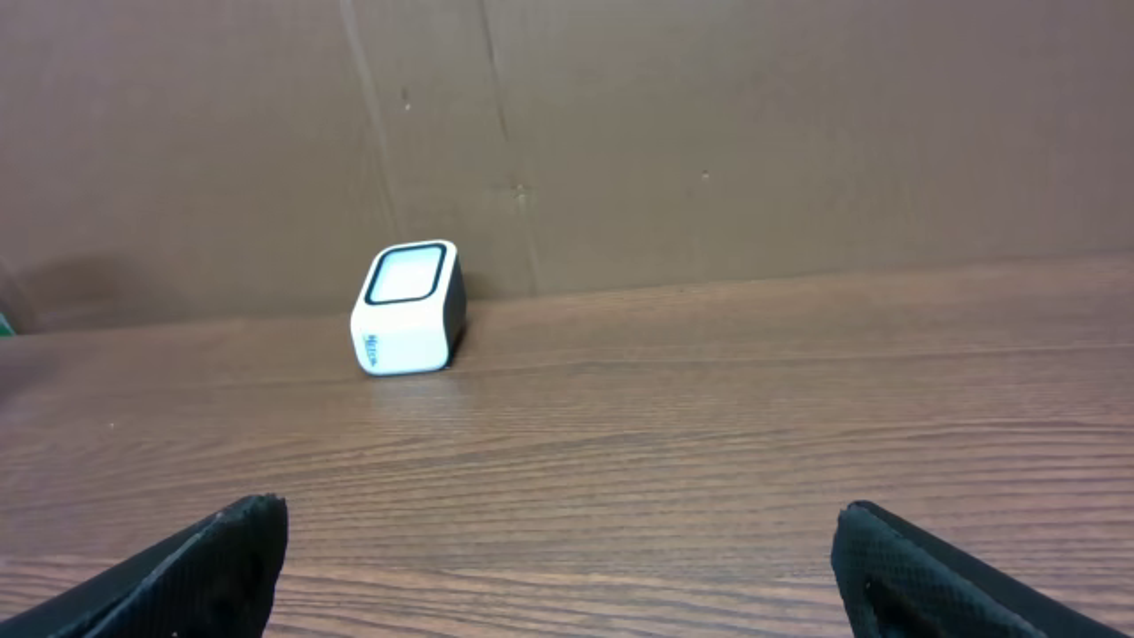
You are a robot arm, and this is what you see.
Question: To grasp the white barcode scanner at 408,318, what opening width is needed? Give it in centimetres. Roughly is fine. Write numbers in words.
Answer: Eleven centimetres.

